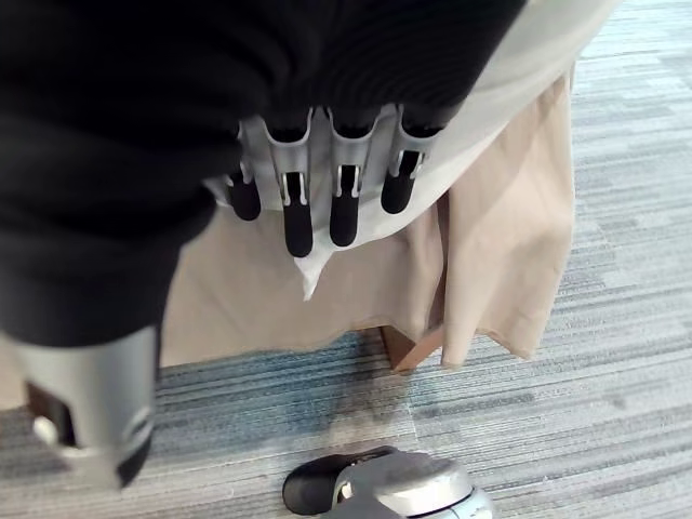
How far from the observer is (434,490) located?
26.1cm

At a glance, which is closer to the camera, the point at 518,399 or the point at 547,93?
the point at 547,93

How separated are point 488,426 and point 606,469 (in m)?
0.182

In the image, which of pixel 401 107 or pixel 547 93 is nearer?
pixel 401 107

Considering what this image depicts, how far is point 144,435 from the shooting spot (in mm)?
81

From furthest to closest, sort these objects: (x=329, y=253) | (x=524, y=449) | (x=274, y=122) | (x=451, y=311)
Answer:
(x=524, y=449) > (x=451, y=311) > (x=329, y=253) > (x=274, y=122)

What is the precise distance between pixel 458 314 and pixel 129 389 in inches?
7.82

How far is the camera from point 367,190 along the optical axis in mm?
138

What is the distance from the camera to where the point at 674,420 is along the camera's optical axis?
550 mm

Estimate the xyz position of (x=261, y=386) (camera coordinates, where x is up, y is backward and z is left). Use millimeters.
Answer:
(-191, -601, 137)

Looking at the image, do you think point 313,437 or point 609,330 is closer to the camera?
point 313,437

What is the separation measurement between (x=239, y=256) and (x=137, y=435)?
12.7 centimetres

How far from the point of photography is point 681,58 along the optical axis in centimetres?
93.2

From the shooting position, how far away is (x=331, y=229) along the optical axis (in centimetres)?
14.7

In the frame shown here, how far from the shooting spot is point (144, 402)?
77mm

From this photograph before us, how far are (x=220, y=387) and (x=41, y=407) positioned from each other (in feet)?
1.913

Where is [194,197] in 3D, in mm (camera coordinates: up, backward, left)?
(15, -62, 26)

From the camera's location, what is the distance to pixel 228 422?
57.8 centimetres

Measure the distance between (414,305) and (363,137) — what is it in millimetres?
143

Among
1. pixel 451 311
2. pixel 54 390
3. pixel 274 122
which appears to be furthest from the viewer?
pixel 451 311

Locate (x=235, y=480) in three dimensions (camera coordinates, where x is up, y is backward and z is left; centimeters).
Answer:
(-32.0, -53.9, 16.4)

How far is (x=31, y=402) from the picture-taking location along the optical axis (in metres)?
0.069

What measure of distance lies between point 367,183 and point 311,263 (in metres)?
0.059
